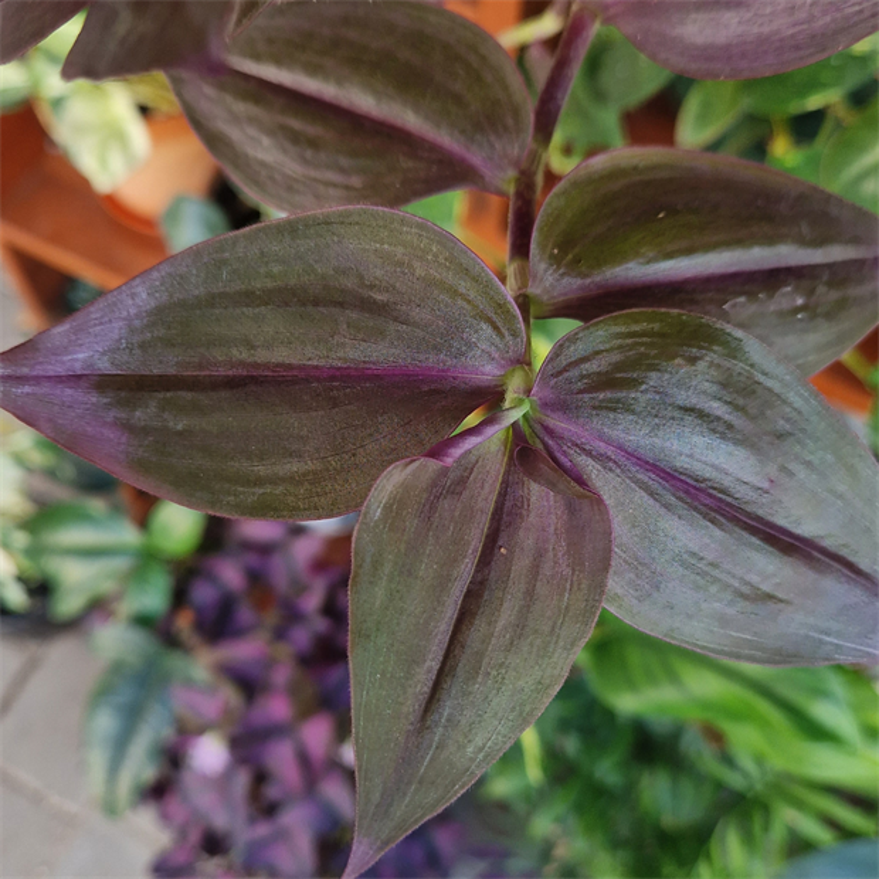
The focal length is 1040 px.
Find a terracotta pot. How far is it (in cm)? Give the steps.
Location: (163, 175)
Edge pixels: (125, 223), (194, 135)
Apparent size = sqrt((194 - 125)**2 + (223 - 135)**2) = 112 px
True size ~ 8.0 cm
Distance from the camera = focal length * true size / apparent size = 1040 * 8.0 / 112 = 74.3 cm
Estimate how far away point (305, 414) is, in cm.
32.8
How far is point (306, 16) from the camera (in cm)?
36.6
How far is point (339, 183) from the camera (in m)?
0.386
